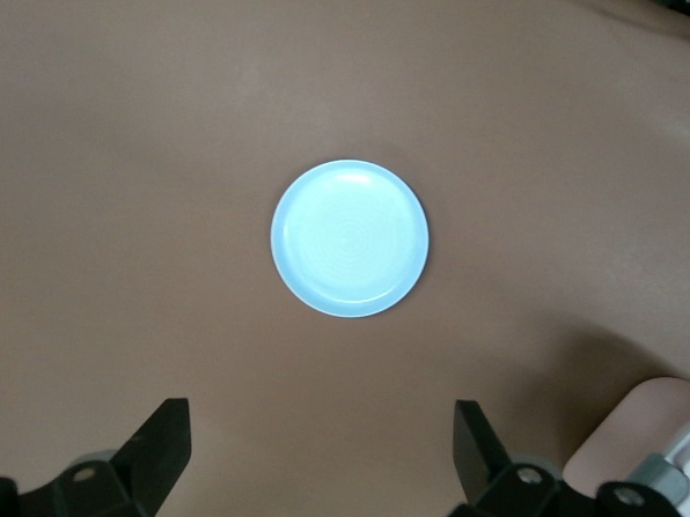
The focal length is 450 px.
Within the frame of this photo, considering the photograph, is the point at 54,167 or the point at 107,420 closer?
the point at 54,167

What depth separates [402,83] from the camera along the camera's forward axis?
51.0cm

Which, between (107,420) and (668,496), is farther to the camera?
(107,420)

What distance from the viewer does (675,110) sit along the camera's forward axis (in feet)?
1.542

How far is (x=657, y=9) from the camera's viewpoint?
18.10 inches

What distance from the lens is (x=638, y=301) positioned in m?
0.502

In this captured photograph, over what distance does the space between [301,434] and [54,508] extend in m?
0.524

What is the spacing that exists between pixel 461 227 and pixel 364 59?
0.224 meters

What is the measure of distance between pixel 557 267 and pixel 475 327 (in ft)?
0.383

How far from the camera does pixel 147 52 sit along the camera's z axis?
55.3 centimetres

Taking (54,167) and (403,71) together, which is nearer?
(403,71)

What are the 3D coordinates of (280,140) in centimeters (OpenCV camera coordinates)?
(-7.8, -14.3, 54.2)

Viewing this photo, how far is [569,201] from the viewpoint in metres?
0.500

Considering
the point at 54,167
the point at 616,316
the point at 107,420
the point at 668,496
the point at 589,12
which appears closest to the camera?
the point at 668,496

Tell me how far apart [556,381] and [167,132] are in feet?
1.855

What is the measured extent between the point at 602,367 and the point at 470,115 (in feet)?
1.085

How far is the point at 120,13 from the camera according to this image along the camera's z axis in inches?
21.72

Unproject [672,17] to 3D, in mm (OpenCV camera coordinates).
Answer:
(340, -251, 459)

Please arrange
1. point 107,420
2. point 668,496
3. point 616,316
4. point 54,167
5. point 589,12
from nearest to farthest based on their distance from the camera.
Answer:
1. point 668,496
2. point 589,12
3. point 616,316
4. point 54,167
5. point 107,420

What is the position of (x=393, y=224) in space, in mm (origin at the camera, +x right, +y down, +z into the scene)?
(56, -39, 527)

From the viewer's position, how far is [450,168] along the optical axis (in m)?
0.515

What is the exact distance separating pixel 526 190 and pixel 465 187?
0.067 metres

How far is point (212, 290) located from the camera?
0.583 m
